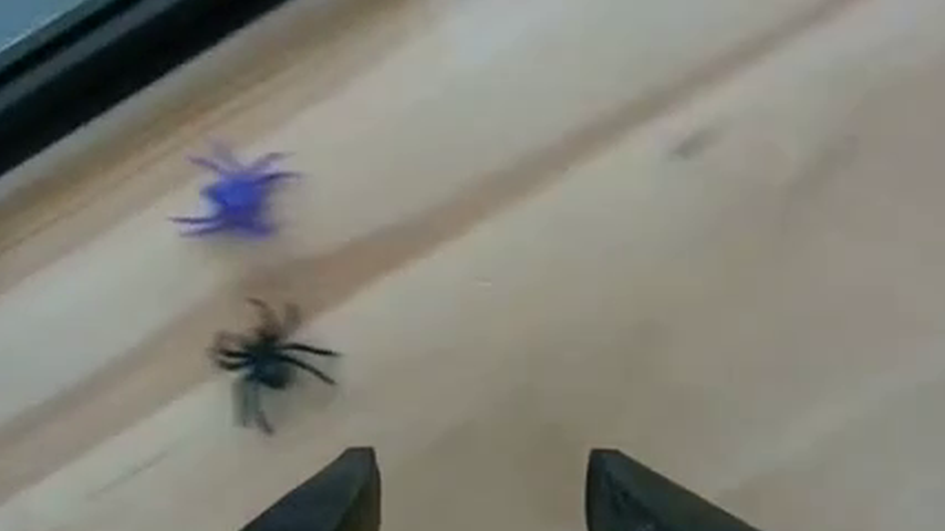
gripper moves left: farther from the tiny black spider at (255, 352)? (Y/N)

N

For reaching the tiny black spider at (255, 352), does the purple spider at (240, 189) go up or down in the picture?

down

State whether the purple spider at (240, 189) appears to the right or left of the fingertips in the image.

left

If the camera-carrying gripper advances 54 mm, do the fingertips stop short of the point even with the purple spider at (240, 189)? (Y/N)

Y

